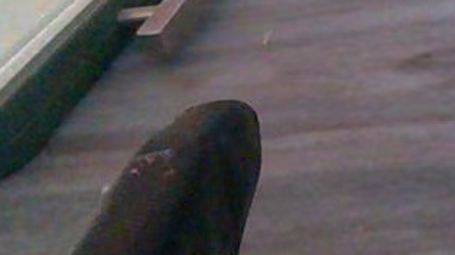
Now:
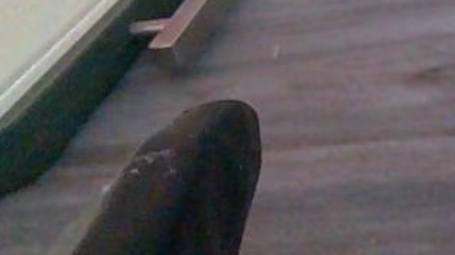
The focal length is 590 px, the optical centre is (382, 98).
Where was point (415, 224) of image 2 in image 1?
[404, 209]
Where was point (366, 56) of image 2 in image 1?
[356, 43]
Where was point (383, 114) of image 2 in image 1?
[373, 100]
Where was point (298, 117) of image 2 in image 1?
[287, 103]
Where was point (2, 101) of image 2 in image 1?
out of view
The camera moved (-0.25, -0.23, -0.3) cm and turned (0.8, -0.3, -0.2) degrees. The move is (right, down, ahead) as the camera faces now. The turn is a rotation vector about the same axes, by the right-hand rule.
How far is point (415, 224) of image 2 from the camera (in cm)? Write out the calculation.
Same point in image 1: (404, 209)
Lens distortion: small
Corrected for the turn = (404, 209) rotated by (-0.8, 0.3, 0.2) degrees = (407, 218)
Shift in x = 407 - 415 = -8 px, too small to triangulate
Depth by eye ≈ 16.5 cm
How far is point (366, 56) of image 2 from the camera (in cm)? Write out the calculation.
Same point in image 1: (356, 43)
Lens distortion: small
Corrected for the turn = (356, 43) rotated by (-0.8, 0.3, 0.2) degrees = (359, 51)
Shift in x = 359 - 366 = -7 px, too small to triangulate
Depth by eye ≈ 24.4 cm
